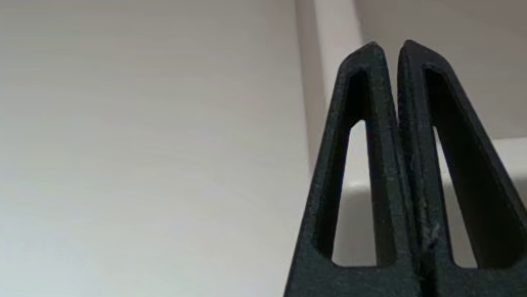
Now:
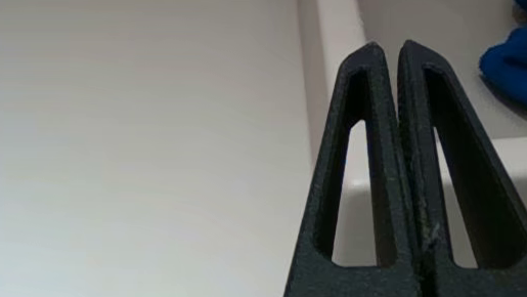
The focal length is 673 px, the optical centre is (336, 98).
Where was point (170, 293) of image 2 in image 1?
[168, 294]
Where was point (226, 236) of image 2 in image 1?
[224, 236]
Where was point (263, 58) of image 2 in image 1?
[261, 59]
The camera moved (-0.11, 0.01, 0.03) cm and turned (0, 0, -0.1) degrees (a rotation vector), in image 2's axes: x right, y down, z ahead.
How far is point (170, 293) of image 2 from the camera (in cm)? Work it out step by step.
Same point in image 1: (168, 294)
Lens distortion: small
Without the rotation = (168, 294) rotated by (0, 0, 0.1) degrees = (168, 294)
Disparity in x = 168 - 170 = -2 px, too small to triangulate
Depth by eye ≈ 23.0 cm
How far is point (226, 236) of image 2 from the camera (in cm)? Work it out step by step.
Same point in image 1: (224, 236)
Lens distortion: small
Without the rotation = (224, 236) rotated by (0, 0, 0.1) degrees = (224, 236)
Disparity in x = 224 - 226 = -2 px, too small to triangulate
Depth by eye ≈ 25.0 cm
